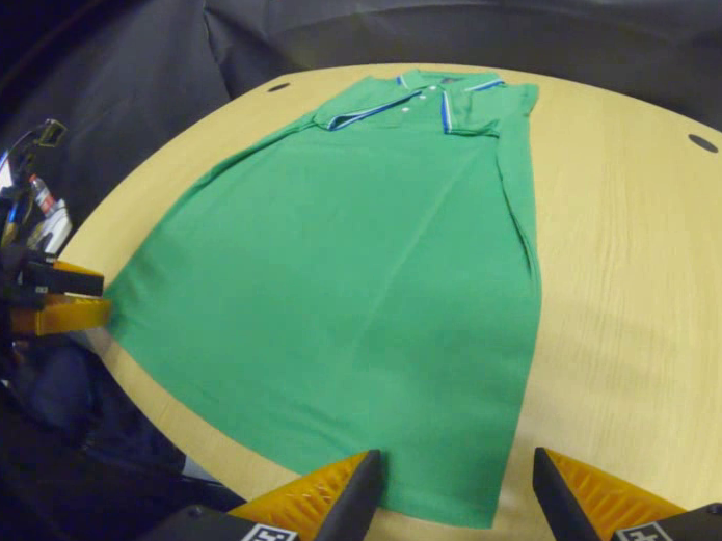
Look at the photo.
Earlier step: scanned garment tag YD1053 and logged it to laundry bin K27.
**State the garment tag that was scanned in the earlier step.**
The scanned garment tag was YD1053.

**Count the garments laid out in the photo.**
There is one garment laid out.

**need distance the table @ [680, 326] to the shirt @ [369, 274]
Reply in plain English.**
Around 0.213 m, point to point.

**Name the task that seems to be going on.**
Folding a shirt.

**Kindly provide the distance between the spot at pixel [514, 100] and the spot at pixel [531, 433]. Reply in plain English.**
Straight line: 0.455 m.

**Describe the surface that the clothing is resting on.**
It is resting on a light wooden tabletop.

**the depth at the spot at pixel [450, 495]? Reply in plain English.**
0.121 m or so.

